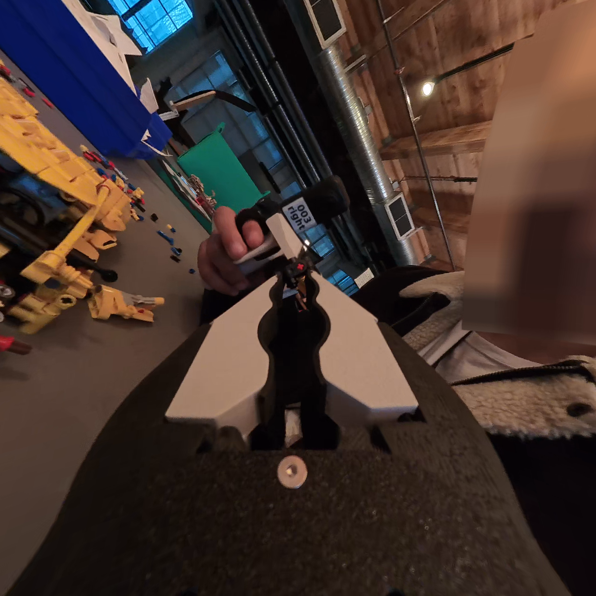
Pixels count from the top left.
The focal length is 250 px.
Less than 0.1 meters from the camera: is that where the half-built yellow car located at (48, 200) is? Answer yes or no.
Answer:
no
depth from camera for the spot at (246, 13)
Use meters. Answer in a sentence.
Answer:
I'd estimate 4.02 meters.
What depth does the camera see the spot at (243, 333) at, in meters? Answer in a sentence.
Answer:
It's 0.09 meters away.
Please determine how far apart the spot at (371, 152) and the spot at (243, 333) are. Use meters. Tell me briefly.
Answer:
Looks like 4.10 meters.
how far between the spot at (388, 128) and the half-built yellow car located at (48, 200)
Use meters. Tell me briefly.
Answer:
Looks like 4.92 meters.
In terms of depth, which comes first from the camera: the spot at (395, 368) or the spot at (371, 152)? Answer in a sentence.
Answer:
The spot at (395, 368) is in front.
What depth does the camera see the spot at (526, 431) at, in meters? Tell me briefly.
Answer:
Somewhere near 0.19 meters.
